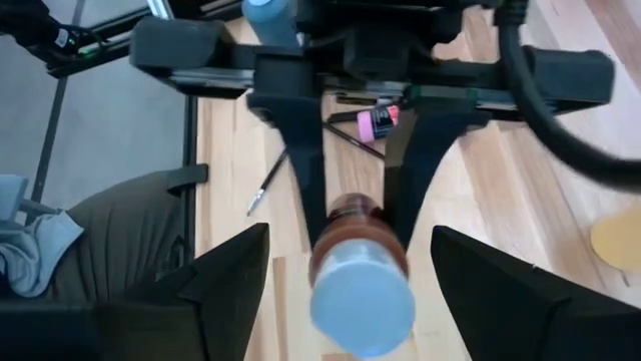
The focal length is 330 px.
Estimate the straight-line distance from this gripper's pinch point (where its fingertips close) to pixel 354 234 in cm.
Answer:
0.5

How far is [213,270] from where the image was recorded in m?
0.071

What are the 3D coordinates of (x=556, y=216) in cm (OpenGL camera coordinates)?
(22.1, -3.2, -30.2)

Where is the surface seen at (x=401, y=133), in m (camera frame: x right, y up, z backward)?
(0.034, 0.020, -0.139)

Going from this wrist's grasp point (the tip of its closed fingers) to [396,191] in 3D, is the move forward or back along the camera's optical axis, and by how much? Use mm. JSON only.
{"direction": "forward", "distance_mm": 26}

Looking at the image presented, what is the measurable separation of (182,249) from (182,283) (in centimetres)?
36.0

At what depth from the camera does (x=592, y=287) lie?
0.277 metres

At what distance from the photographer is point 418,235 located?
328 mm

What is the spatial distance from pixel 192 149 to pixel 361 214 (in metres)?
0.370

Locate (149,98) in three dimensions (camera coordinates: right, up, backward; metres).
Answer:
(-0.873, 0.422, -1.658)

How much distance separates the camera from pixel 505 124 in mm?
343

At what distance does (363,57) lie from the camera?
118 mm

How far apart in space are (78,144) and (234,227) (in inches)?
69.09

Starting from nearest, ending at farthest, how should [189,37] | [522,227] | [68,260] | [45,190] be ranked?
[189,37] → [522,227] → [68,260] → [45,190]

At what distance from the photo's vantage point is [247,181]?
0.400 metres

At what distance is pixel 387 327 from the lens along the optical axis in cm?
8.3

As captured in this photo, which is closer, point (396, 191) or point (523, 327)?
point (523, 327)

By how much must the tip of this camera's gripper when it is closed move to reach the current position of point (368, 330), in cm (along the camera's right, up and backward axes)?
(0.2, -2.0, 2.6)

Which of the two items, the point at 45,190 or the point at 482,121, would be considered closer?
the point at 482,121

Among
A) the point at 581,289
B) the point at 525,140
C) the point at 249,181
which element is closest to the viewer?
the point at 581,289

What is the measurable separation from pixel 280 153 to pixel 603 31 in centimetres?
38.0

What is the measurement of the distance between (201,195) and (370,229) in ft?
1.139

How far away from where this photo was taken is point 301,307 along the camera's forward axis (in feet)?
1.093

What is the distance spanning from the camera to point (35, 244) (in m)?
0.660

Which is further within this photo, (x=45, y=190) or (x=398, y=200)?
(x=45, y=190)

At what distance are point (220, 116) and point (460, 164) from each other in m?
0.310

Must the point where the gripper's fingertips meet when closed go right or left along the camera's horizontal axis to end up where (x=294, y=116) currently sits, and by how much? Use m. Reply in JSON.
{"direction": "left", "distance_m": 0.020}
